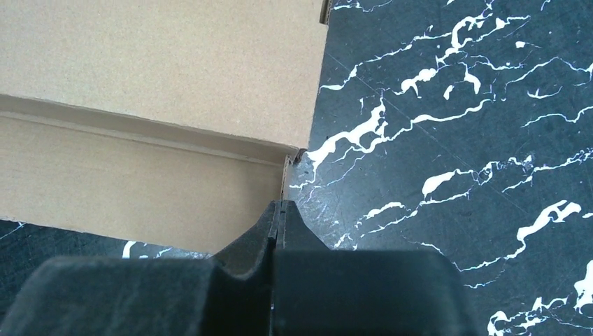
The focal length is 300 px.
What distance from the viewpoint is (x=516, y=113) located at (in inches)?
8.40

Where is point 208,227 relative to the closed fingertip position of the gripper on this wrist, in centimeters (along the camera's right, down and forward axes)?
(-4.6, 1.6, 3.5)

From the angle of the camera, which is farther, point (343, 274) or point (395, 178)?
point (395, 178)

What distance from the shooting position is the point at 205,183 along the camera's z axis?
0.607 ft

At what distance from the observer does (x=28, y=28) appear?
0.13 m

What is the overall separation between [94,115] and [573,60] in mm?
315

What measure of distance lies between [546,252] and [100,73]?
285 mm

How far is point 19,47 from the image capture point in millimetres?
130

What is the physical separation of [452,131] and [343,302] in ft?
0.69

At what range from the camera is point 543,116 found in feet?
0.70

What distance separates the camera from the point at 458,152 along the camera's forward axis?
20.7 cm

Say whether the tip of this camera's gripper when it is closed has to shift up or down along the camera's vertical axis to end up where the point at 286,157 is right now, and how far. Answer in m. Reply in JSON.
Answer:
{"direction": "up", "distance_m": 0.025}

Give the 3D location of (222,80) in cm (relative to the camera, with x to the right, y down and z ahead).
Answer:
(-3.4, -4.0, 13.5)

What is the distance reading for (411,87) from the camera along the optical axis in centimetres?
20.9

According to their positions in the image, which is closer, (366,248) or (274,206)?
(274,206)

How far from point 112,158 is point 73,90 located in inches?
2.37

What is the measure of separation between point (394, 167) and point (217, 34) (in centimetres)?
13.5

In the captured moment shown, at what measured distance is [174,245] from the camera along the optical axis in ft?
0.60

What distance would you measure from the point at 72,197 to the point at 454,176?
243 mm

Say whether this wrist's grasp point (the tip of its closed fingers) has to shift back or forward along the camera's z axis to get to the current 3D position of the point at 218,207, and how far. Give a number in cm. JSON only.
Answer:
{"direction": "forward", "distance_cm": 3.6}

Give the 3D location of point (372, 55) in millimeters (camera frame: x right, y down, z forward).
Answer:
(52, -80, 209)

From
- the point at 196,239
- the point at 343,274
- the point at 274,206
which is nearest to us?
the point at 343,274

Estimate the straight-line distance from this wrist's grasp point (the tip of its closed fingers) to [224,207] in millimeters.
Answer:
51

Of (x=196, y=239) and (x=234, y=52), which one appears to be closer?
(x=234, y=52)

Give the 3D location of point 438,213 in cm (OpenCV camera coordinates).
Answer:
(9.4, 2.9, 20.2)

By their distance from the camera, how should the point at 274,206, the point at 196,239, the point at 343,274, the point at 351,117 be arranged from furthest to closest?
the point at 351,117
the point at 196,239
the point at 274,206
the point at 343,274

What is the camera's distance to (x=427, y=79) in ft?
0.69
